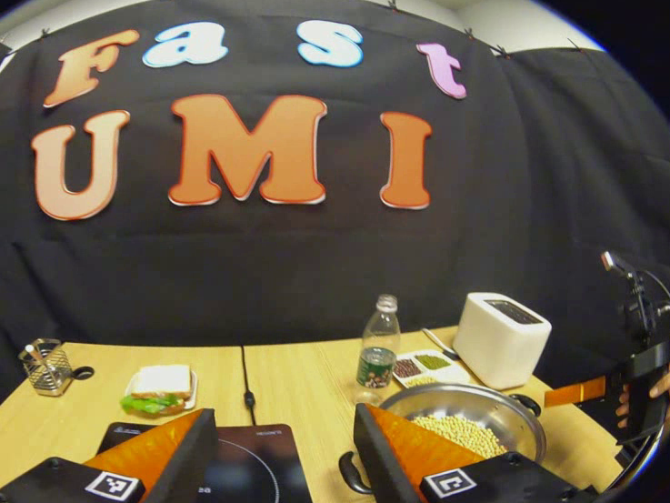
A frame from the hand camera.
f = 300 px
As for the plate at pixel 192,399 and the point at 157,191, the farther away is the point at 157,191.
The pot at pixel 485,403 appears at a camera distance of 38 cm.
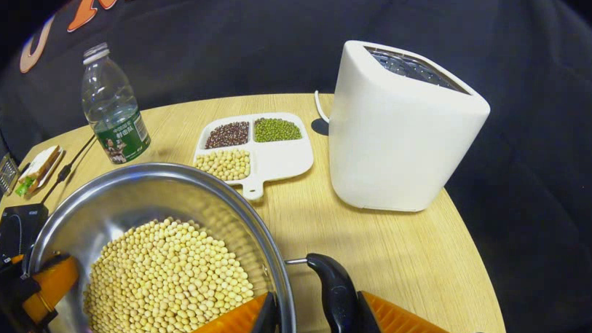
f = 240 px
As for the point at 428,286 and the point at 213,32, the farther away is the point at 213,32.
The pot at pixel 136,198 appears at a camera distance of 19 cm.
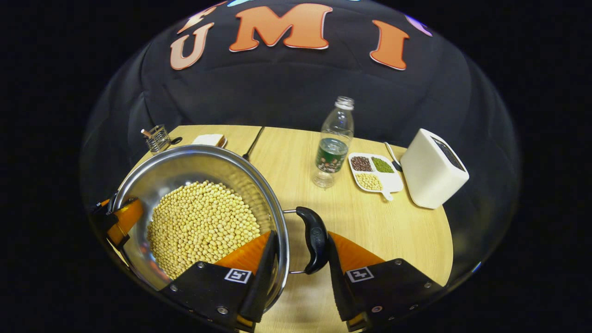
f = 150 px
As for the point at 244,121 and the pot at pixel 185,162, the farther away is the point at 244,121.
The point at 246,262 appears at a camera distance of 8 cm.
